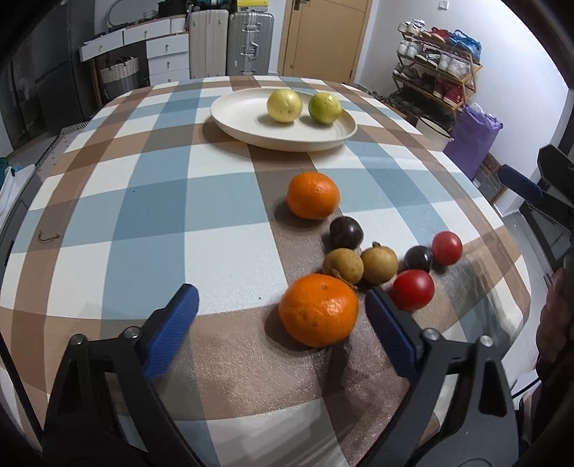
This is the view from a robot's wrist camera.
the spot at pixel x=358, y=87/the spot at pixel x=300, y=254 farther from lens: the spot at pixel x=358, y=87
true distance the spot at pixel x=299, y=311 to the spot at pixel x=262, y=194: 12 cm
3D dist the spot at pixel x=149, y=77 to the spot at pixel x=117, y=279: 193 cm
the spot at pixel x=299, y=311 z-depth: 10 cm
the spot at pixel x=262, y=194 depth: 19 cm
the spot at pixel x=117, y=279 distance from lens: 12 cm
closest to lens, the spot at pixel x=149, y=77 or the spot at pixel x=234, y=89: the spot at pixel x=234, y=89
